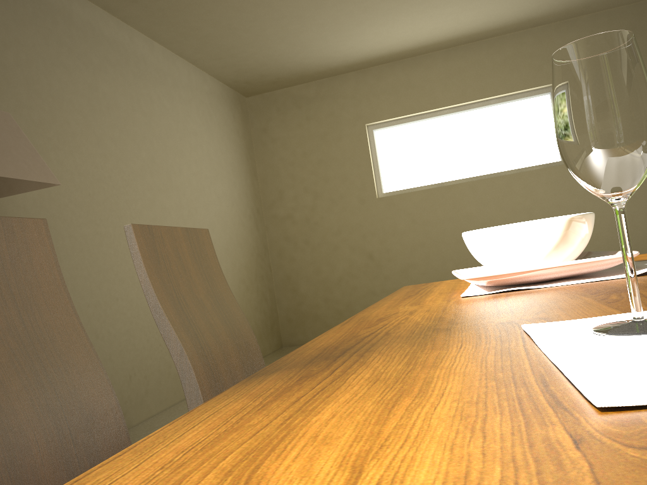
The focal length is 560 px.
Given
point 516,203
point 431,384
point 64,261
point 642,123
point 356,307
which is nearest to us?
point 431,384

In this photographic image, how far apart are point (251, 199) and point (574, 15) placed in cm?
387

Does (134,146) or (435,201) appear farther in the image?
(435,201)

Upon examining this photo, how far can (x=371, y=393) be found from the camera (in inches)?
14.9

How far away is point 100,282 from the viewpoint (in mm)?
3644

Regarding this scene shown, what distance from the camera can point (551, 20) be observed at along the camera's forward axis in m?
5.69

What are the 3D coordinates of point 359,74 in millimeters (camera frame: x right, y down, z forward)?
(402, -1891, 6316)

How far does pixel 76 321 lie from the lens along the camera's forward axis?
2.79 feet

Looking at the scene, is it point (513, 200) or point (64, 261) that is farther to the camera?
point (513, 200)

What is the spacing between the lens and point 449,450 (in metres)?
0.25

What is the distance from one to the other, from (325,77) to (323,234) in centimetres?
179

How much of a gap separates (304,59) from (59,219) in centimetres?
326

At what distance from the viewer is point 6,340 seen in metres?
0.72

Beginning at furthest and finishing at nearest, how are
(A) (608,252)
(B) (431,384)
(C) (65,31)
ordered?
(C) (65,31) → (A) (608,252) → (B) (431,384)

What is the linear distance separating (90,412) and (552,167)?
5.75 meters

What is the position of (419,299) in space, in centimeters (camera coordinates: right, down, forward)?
(18, 11, 107)

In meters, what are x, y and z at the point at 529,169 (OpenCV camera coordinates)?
(2.17, -0.77, 5.92)

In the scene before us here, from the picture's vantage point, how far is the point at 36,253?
833 mm

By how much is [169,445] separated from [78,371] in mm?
542

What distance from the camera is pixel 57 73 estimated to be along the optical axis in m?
3.56

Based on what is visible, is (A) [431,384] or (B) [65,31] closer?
(A) [431,384]

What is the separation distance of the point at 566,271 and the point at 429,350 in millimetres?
507

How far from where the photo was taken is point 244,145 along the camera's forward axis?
6.39m
